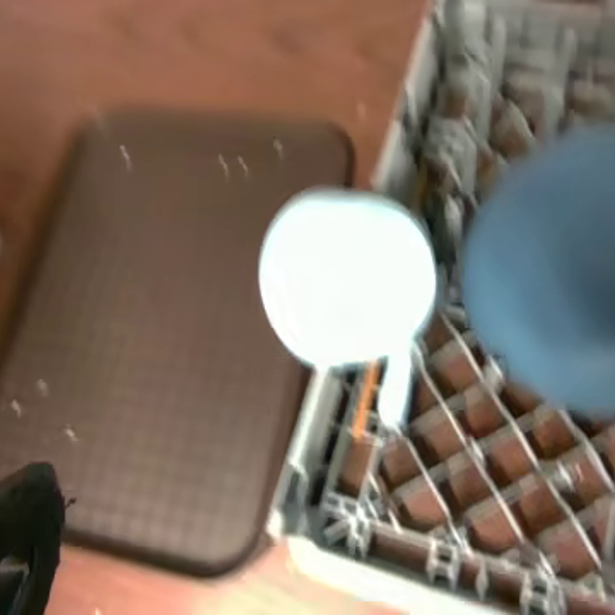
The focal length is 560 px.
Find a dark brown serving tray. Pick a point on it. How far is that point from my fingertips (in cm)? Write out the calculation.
Where the fingertips would meet: pixel (348, 508), depth ~ 9.5 cm
Dark brown serving tray: pixel (144, 390), depth ~ 48.2 cm
Forward = object depth - fingertip depth = 48.2 - 9.5 = 38.7 cm
Right of the fingertips ~ -17.9 cm
Down from the fingertips ~ 4.0 cm
Total distance = sqrt(forward**2 + right**2 + down**2) = sqrt(38.7**2 + (-17.9)**2 + 4.0**2) = 42.8 cm
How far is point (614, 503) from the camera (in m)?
0.394
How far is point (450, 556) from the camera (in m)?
0.404
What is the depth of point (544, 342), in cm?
34.1
